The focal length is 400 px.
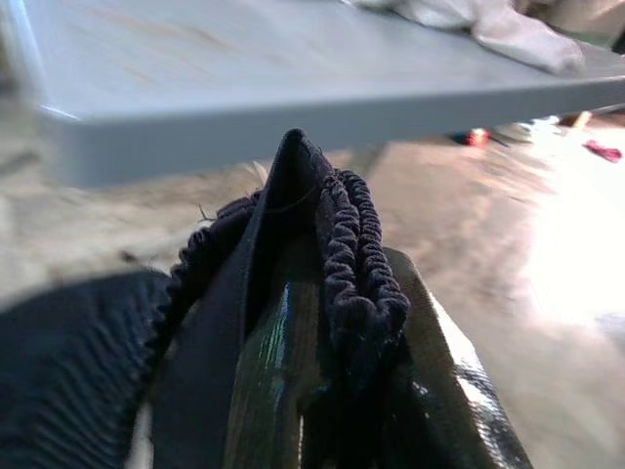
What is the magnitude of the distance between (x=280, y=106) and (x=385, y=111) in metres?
0.093

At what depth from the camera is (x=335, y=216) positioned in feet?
0.245

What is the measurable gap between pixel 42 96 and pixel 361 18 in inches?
14.72

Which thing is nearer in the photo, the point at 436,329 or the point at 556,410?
the point at 436,329

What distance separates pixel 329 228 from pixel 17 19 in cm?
31.8

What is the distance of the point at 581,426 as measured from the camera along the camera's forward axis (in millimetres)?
913

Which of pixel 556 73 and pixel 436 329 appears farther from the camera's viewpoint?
pixel 556 73

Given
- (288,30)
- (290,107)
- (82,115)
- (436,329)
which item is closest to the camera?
(436,329)

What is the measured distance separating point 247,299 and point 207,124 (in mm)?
184

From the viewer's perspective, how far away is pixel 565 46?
44.5 centimetres

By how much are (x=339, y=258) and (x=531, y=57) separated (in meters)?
0.491

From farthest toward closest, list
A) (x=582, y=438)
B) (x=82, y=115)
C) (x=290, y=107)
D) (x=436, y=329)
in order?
(x=582, y=438), (x=290, y=107), (x=82, y=115), (x=436, y=329)

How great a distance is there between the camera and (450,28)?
0.495m

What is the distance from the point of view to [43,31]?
0.262 m

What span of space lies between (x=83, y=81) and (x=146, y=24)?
116mm

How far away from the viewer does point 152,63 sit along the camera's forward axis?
26.4cm

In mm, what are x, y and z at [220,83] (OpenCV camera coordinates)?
(-63, -100, 263)

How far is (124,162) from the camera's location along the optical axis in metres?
0.220

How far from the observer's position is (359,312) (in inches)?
2.27

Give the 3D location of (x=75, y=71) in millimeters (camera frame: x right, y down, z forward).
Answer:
(-141, -95, 233)

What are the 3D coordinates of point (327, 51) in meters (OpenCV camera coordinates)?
(0.011, -0.162, 0.352)

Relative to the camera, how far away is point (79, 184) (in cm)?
21.5

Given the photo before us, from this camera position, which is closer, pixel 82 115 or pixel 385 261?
pixel 385 261
